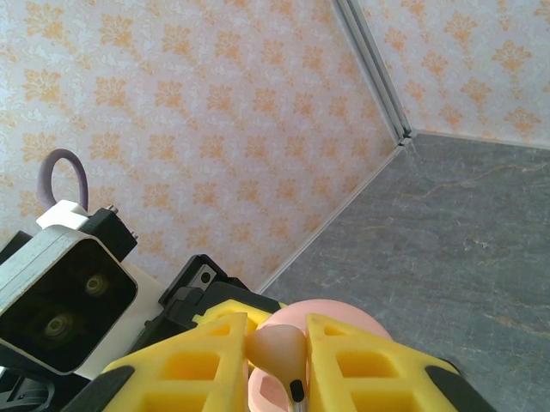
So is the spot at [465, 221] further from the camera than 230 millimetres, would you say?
yes

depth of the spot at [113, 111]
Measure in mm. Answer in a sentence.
The spot at [113, 111] appears at a camera distance of 569 millimetres.

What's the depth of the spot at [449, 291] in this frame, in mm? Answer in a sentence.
The camera is separated from the spot at [449, 291] by 491 millimetres.

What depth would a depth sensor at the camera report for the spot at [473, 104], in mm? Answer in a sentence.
The depth at the spot at [473, 104] is 654 millimetres.

